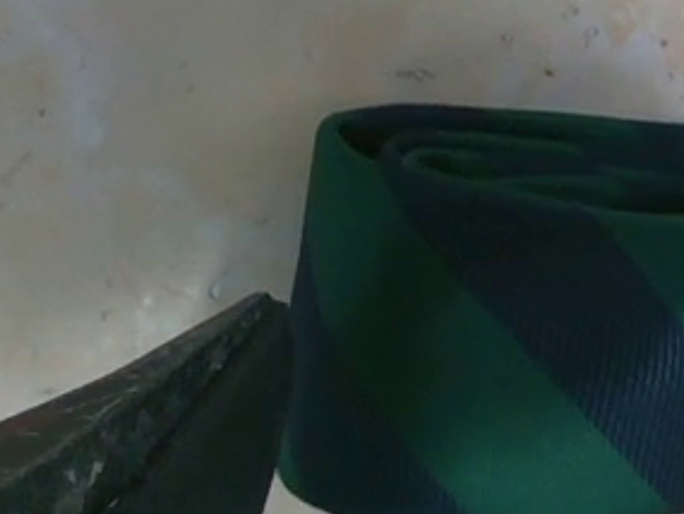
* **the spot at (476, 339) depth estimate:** 0.152 m
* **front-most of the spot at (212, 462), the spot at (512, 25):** the spot at (212, 462)
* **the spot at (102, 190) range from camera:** 0.186 m
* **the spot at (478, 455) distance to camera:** 0.156 m
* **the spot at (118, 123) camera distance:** 0.183 m
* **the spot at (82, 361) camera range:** 0.194 m
